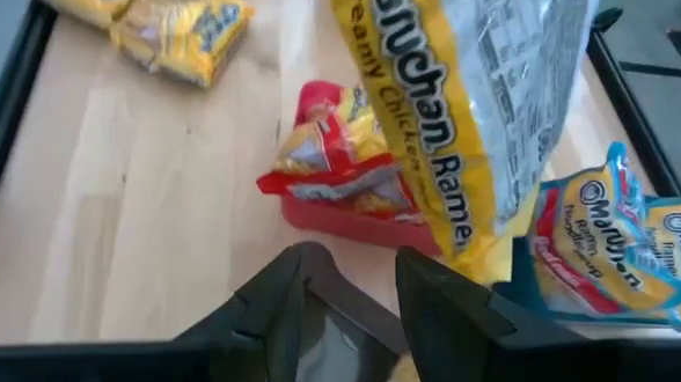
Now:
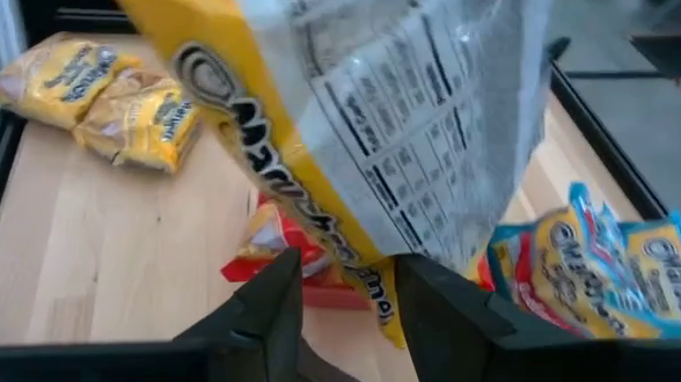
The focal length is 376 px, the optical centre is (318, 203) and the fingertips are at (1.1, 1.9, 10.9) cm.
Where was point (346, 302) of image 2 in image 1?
[374, 233]
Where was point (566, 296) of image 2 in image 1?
[586, 251]
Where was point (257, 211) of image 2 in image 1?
[294, 131]
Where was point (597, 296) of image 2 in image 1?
[617, 253]
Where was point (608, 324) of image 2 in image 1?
[624, 279]
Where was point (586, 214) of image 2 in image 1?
[621, 174]
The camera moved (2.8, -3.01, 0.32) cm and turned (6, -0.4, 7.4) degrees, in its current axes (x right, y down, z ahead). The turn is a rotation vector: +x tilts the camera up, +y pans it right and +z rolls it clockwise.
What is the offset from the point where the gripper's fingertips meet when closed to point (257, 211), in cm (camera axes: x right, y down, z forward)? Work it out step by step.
Match in image 1: (294, 131)
Lens distortion: small
With the camera's turn undone = (294, 131) rotated by (-6, 0.4, -7.4) degrees = (291, 175)
Parallax in y = 175 − 211 = -36 px
Pixels from centre = 175 − 203 = -28 px
Depth = (focal length × move down − pixels from centre × move ahead) ÷ parallax = (376 × (-3.01) − (-28) × 0.32) ÷ (-36) = (-1131.76 − (-8.96)) ÷ (-36) = -1122.8 ÷ (-36) = 31.2 cm
Right of the camera = (x − centre x) × depth ÷ focal length = (257 − 318) × 31.2 ÷ 376 = -5.1 cm
Down from the camera = (y − centre y) × depth ÷ focal length = (211 − 203) × 31.2 ÷ 376 = 0.7 cm
Offset = (right, down, depth) − fingertips = (-5.1, 0.7, 31.2) − (1.1, 1.9, 10.9) = (-6.2, -1.2, 20.3) cm
Between the fingers? no
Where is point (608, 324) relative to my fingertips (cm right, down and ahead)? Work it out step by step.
Match in image 1: (624, 279)
Lens distortion: small
With the camera's turn undone = (624, 279) rotated by (-6, 0.4, -7.4) degrees = (645, 280)
Parallax in y = 280 − 324 = -44 px
Pixels from centre = 280 − 203 = 77 px
Depth = (focal length × move down − pixels from centre × move ahead) ÷ parallax = (376 × (-3.01) − 77 × 0.32) ÷ (-44) = (-1131.76 − 24.64) ÷ (-44) = -1156.4 ÷ (-44) = 26.3 cm
Right of the camera ≈ 20.6 cm
Down from the camera ≈ 8.6 cm
Offset = (right, down, depth) − fingertips = (20.6, 8.6, 26.3) − (1.1, 1.9, 10.9) = (19.5, 6.7, 15.4) cm
Between the fingers? no
